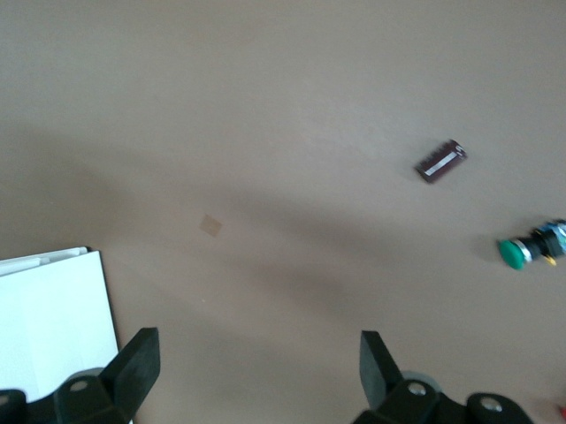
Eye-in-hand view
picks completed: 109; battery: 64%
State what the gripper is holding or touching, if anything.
Nothing, it looks empty.
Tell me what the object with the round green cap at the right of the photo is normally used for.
It looks like a push button, which is pressed to switch or trigger something in an electrical circuit.
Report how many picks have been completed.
109 picks
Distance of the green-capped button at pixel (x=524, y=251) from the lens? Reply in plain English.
It's roughly 0.397 meters from the lens.
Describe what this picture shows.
Two black gripper fingers reach in at the bottom over a plain beige surface with a white sheet-like object at the left, a small dark object with a pale stripe, a green-capped part at the right, and a bit of something red at the right edge.
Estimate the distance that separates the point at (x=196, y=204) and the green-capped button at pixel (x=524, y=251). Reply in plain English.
Straight line: 0.426 meters.
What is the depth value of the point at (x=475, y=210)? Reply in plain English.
It's about 0.429 meters away.
